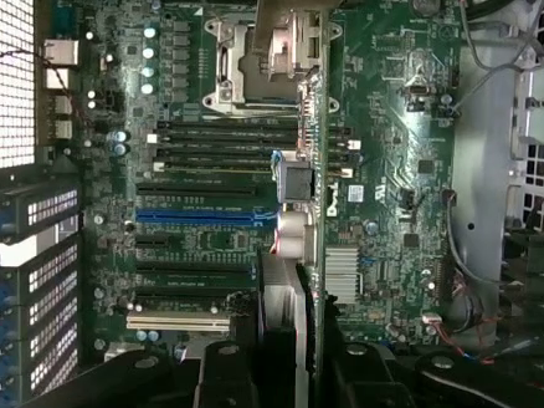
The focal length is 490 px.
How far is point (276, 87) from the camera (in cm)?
36.9
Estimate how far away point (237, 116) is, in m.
0.371
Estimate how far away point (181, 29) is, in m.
0.364
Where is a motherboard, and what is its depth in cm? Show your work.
Pixel: (221, 157)
Opposite edges: (55, 147), (451, 154)
Size in pixels = sqrt((451 - 55)^2 + (154 - 147)^2) = 396 px
True size: about 30.3 cm
Depth = focal length * true size / size in pixels = 490 * 30.3 / 396 = 37.5 cm
